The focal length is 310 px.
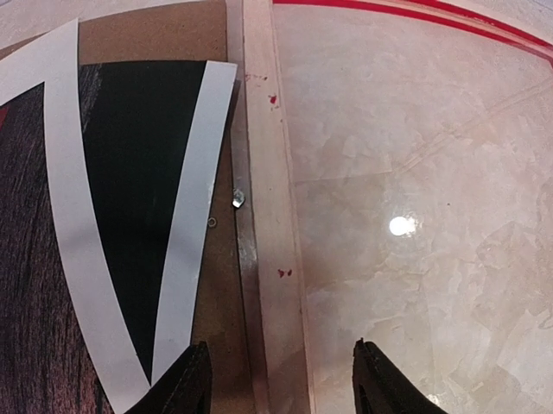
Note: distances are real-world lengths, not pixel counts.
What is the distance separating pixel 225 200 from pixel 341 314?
0.074 m

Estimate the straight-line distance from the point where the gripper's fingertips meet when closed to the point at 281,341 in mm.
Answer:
14

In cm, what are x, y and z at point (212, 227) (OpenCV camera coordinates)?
(-2.9, 0.9, 13.2)

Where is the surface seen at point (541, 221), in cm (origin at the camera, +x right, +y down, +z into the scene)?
(18.2, 0.9, 15.5)

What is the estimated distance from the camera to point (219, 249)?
0.428 ft

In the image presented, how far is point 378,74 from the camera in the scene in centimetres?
16.5

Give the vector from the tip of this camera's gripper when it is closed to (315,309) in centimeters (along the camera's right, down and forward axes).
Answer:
(1.6, -0.5, 3.7)

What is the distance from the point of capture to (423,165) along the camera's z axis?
0.503 ft

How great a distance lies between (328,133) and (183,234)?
0.087 meters

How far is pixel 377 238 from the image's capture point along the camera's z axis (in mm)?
141

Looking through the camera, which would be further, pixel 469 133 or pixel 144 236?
pixel 469 133

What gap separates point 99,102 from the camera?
0.458 feet

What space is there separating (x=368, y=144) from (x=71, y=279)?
0.534 ft

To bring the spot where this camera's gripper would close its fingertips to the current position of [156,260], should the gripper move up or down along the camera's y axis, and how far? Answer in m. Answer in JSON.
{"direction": "up", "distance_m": 0.028}

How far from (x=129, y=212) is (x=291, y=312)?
84 millimetres

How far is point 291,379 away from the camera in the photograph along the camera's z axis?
0.105 m

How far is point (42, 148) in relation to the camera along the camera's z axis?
132 millimetres

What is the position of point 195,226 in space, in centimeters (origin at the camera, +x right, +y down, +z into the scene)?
(-3.5, 0.8, 13.0)

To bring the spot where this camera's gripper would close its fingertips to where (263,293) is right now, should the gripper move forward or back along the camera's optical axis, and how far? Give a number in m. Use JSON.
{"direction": "forward", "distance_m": 0.018}

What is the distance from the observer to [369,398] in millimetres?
77

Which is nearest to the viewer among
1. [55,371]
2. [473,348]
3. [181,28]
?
[55,371]

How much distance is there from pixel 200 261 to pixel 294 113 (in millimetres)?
87

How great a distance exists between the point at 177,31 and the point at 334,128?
0.365ft

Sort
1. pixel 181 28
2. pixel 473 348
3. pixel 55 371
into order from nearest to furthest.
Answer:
pixel 55 371 < pixel 473 348 < pixel 181 28

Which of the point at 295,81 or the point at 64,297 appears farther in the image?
the point at 295,81

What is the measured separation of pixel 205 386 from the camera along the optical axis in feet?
0.282

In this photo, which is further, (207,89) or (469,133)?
(469,133)
